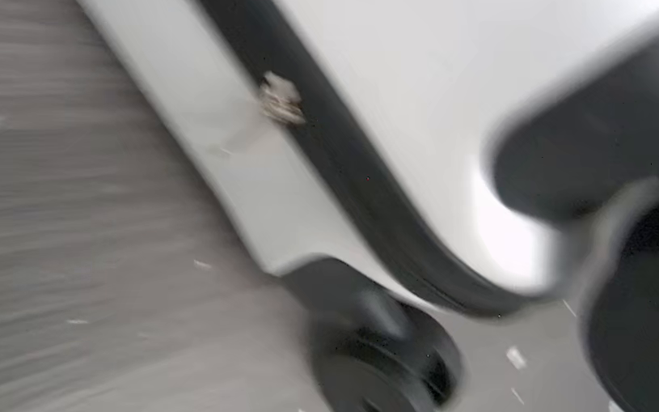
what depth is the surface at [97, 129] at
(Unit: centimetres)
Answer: Somewhere near 25 centimetres.
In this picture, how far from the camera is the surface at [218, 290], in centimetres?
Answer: Looks like 26 centimetres.
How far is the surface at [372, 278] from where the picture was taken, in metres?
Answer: It's 0.20 metres away.
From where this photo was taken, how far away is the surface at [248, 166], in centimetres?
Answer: Its depth is about 22 centimetres.
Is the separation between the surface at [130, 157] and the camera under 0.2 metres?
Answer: No.
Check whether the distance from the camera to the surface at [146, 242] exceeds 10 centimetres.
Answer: Yes.
